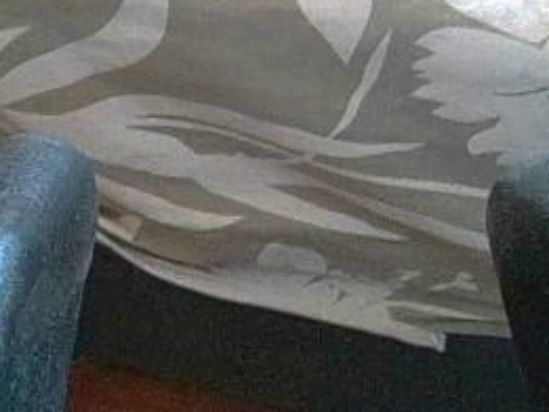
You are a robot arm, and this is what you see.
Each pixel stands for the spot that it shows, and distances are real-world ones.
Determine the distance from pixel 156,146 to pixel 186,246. 2.4 inches.
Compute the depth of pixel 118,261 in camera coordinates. 16.3 inches.
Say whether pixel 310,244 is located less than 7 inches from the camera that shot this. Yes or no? No.
